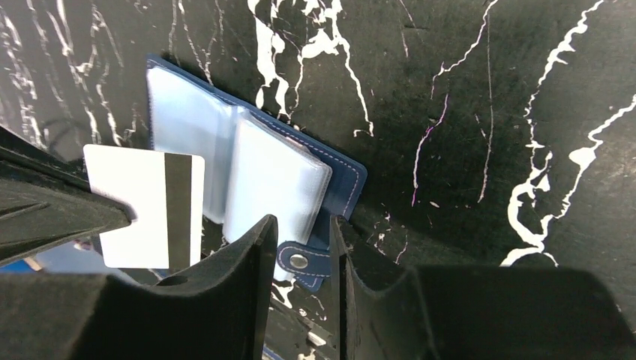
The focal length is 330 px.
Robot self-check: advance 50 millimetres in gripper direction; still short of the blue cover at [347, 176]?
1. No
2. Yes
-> 1
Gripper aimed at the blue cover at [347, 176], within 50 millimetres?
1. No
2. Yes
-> 2
